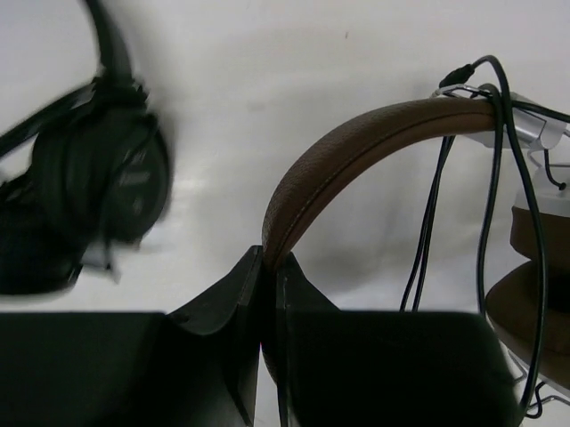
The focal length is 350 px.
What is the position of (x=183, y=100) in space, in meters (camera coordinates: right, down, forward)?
(-0.059, -0.068, 0.202)

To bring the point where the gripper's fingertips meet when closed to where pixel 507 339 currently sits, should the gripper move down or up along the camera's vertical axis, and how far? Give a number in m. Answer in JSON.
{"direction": "down", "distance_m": 0.042}

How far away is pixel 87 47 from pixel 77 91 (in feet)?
0.171

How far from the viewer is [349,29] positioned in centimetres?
21.2

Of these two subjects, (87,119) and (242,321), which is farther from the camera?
(87,119)

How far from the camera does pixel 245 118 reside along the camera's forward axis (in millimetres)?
209

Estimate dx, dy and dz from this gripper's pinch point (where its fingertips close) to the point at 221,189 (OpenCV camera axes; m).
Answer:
(-0.033, -0.033, 0.063)

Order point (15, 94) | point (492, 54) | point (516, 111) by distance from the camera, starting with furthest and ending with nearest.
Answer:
point (492, 54)
point (15, 94)
point (516, 111)

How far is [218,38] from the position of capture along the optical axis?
20.0 cm

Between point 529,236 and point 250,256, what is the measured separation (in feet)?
0.443

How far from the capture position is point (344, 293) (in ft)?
0.777

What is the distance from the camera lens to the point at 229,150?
8.28 inches

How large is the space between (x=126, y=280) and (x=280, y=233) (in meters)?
0.140

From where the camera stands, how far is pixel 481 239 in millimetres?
243

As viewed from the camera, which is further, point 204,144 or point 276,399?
point 204,144

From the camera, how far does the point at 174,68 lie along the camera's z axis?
0.198 m

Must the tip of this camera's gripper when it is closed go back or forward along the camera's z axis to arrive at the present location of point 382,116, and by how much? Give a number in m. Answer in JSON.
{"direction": "back", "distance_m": 0.033}

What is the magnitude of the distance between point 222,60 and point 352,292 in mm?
168

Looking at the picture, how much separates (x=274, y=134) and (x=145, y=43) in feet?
0.289

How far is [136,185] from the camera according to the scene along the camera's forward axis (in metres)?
0.171

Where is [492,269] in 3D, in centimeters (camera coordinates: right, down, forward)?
(15.3, 3.9, 25.5)

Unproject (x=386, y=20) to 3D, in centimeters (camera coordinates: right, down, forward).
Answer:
(6.3, -12.2, 21.5)

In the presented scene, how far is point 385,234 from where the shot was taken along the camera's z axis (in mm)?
236

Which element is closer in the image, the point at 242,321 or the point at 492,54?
the point at 242,321

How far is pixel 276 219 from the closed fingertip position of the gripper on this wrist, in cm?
3.5

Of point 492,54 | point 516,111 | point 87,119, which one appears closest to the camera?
point 516,111

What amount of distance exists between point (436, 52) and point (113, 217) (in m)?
0.216
